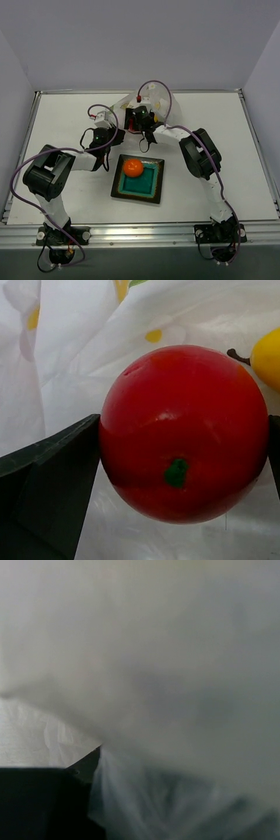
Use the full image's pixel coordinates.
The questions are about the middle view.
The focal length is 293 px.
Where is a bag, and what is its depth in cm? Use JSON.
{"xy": [60, 293], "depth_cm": 20.5}
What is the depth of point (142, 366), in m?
0.11
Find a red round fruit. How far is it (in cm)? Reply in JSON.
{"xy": [182, 427], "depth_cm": 9.7}
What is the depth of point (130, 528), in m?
0.17
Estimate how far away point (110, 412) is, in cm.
11.0
